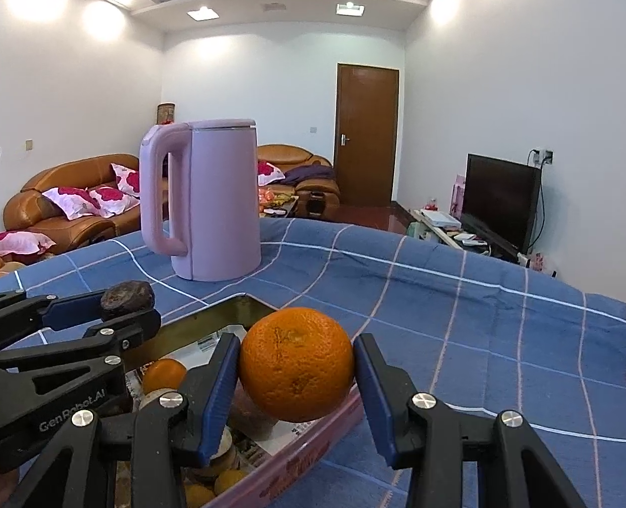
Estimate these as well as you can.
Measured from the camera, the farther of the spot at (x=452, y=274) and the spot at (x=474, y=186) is the spot at (x=474, y=186).
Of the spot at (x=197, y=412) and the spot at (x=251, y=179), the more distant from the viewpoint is the spot at (x=251, y=179).
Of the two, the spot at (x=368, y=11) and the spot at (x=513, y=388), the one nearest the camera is the spot at (x=513, y=388).
